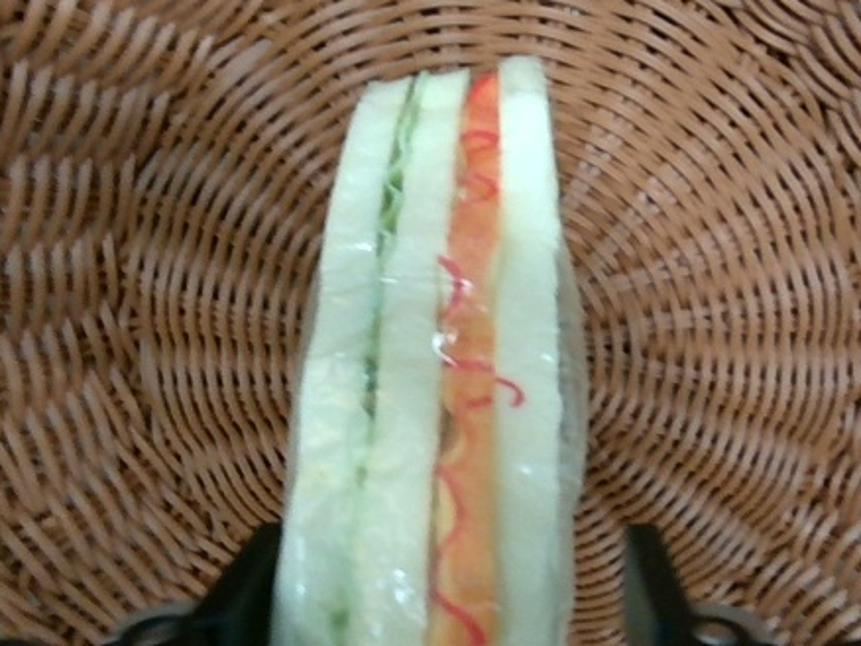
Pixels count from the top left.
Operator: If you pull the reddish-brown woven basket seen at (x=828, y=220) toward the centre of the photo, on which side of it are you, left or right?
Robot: left
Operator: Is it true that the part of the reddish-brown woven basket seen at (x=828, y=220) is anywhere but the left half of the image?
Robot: yes
